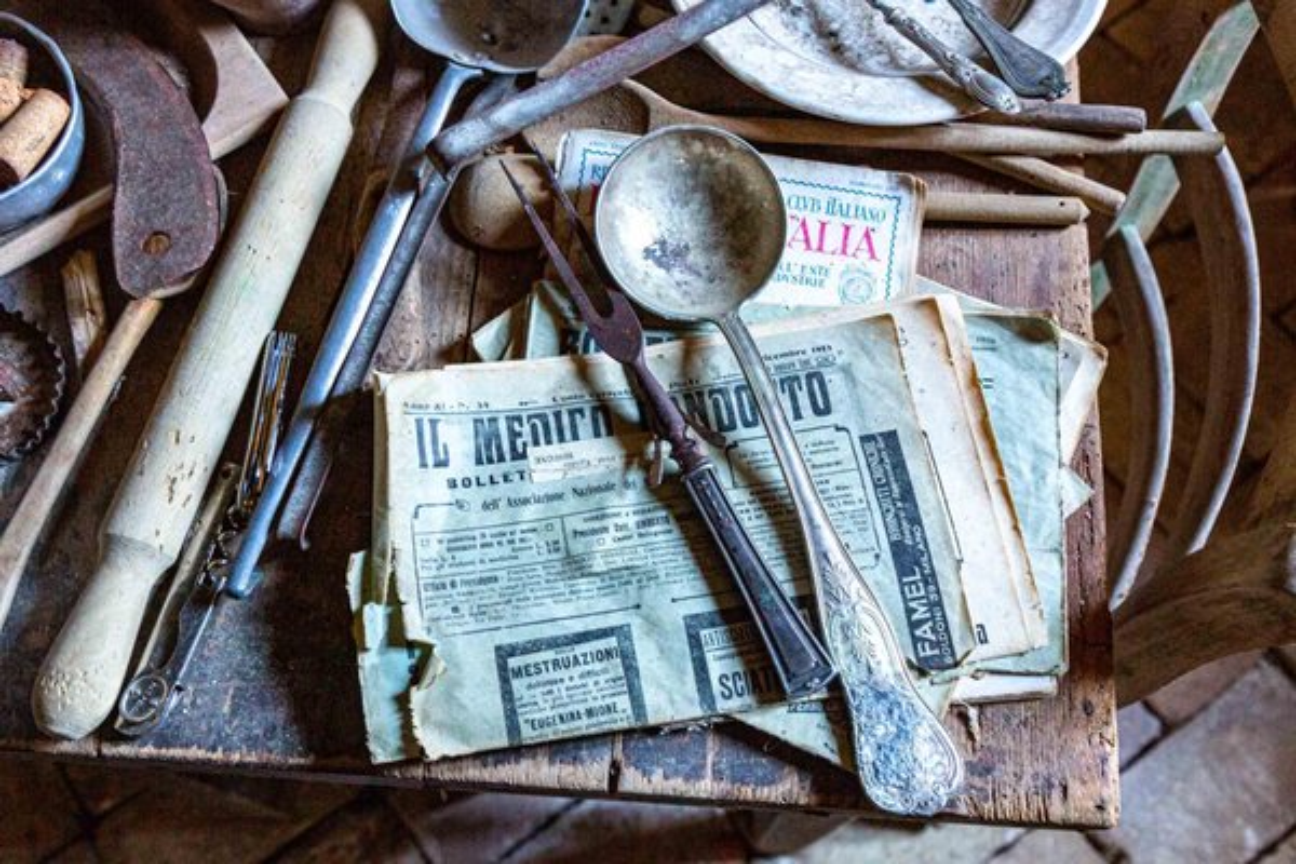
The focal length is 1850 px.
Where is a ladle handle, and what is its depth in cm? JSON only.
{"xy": [858, 633], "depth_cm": 79.2}
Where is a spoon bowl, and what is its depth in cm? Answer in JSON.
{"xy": [692, 223], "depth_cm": 85.9}
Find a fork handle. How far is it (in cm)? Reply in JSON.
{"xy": [761, 590], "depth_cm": 79.6}
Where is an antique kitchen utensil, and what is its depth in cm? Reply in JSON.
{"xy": [705, 271], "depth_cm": 84.9}
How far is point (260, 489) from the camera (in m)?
0.820
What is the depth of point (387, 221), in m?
0.843
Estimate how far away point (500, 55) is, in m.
0.876
